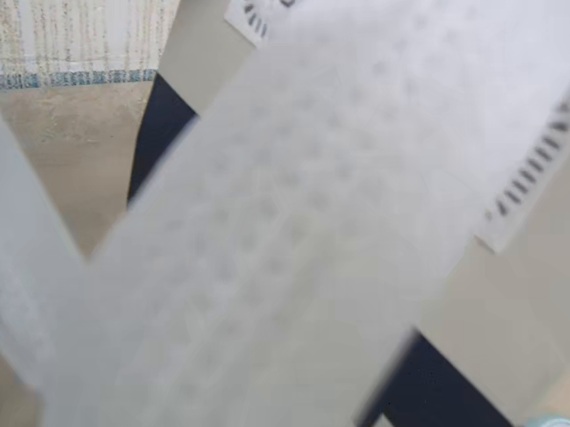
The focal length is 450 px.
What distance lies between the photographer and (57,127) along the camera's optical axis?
39.3cm

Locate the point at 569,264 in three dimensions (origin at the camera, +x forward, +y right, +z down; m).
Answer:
(0.061, 0.043, 0.007)

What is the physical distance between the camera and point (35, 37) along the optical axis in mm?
435

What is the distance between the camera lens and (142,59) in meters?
0.494

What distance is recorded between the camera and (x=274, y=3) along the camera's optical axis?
9.5 centimetres

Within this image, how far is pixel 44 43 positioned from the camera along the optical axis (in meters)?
0.441

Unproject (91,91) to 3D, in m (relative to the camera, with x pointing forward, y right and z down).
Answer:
(0.440, -0.164, -0.103)

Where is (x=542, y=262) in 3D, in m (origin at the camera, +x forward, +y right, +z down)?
(0.064, 0.040, 0.007)

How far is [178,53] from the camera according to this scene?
4.63 inches

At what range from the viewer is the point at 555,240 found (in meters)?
0.062

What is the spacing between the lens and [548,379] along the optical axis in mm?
68

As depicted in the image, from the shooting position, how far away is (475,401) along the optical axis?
76 millimetres
